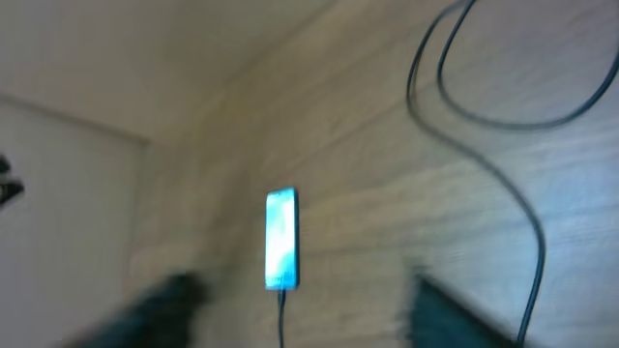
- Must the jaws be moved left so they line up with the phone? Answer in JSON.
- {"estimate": true}
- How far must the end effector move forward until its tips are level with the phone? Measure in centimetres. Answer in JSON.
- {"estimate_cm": 35.8}
